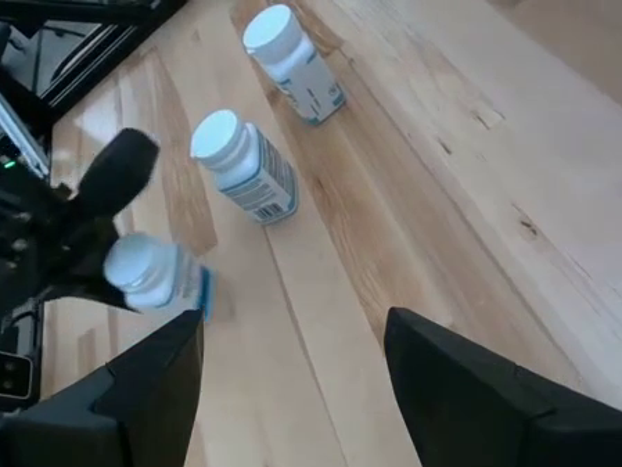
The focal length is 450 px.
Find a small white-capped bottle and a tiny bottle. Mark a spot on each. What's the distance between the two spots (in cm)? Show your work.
Small white-capped bottle: pixel (279, 43), depth ≈ 31.5 cm
Tiny bottle: pixel (161, 277), depth ≈ 29.9 cm
Offset across the image ≈ 18.2 cm
Depth offset = 31.5 - 29.9 = 1.6 cm
Distance = √(offset across the image² + depth offset²) = √(18.2² + 1.6²) = 18.3 cm
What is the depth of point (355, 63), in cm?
37.8
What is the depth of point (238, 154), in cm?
30.1
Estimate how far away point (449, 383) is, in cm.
7.7
